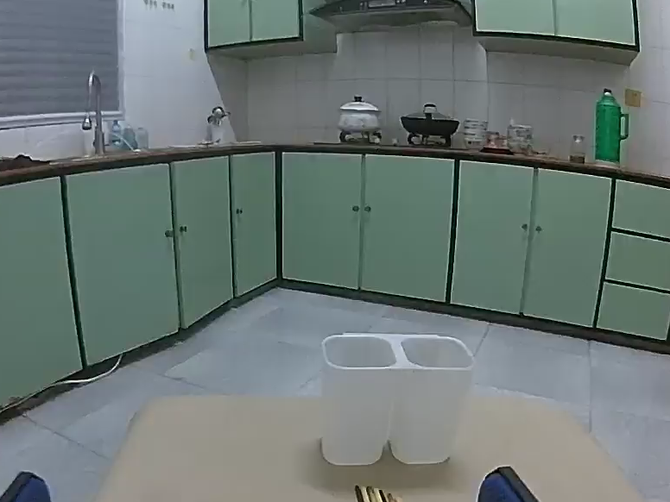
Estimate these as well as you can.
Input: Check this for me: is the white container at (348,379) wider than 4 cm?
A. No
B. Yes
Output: B
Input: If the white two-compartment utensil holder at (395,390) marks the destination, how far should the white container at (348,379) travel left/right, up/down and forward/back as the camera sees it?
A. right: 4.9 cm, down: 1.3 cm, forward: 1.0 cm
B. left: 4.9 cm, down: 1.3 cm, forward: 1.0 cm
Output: A
